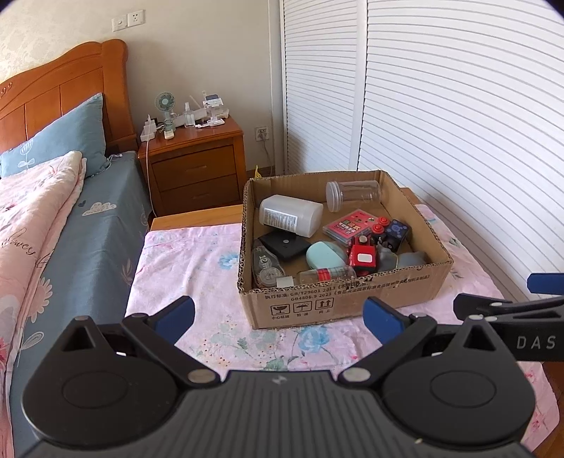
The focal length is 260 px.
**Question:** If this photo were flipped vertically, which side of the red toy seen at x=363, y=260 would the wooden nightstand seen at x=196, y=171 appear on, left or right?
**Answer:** left

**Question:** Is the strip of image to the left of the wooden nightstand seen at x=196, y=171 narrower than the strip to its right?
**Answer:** yes

